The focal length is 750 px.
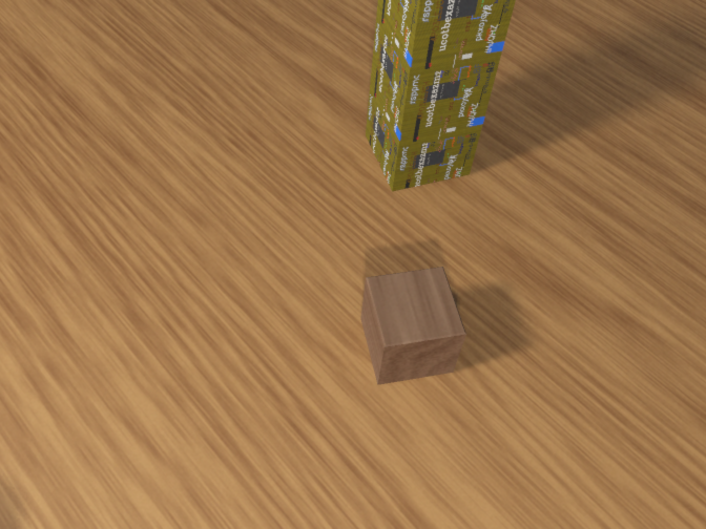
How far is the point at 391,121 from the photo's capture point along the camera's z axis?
0.558 m

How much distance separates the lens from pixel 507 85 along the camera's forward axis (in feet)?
2.229

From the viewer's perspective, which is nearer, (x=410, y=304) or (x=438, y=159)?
(x=410, y=304)

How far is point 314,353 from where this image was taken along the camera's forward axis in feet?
1.663

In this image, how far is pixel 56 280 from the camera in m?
0.530

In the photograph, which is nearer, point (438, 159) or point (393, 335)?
point (393, 335)

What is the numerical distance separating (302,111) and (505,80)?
0.191 metres

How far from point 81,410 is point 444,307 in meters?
0.239

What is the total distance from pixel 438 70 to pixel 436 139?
6.7cm

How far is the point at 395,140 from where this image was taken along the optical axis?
1.832 ft

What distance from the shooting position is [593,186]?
612mm

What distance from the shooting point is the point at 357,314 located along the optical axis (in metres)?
0.527

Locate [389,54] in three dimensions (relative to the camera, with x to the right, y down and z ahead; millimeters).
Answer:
(26, -149, 528)

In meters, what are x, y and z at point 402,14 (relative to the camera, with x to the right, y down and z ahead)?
(0.032, -0.163, 0.486)

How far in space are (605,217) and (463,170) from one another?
118 mm

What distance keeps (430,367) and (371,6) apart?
0.408 m

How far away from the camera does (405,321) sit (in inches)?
18.26

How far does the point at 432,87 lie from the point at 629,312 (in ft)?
0.705

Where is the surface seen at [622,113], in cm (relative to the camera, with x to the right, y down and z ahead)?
(24.0, -13.4, 66.5)

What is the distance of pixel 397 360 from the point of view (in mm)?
471
